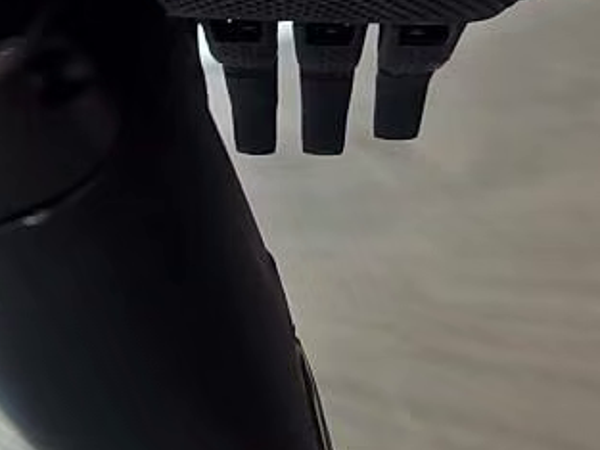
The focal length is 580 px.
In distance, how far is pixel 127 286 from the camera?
2.19 inches

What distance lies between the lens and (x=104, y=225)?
5.2 centimetres

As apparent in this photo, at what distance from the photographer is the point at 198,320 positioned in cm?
6.1

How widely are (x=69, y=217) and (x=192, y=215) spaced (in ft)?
0.04

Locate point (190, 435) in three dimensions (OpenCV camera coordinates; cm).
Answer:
(-1.2, 2.3, 6.6)

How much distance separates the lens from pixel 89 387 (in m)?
0.06

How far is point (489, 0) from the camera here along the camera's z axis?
2.66 inches

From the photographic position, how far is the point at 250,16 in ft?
0.22

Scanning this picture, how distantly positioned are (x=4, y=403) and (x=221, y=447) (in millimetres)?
24

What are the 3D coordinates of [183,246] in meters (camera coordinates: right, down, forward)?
(-0.012, 0.002, 0.058)

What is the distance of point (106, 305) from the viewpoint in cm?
5.5

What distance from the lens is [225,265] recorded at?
6.3cm

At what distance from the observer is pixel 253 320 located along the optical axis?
2.66 inches

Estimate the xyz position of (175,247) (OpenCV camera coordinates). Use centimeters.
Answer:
(-1.2, 0.2, 5.7)
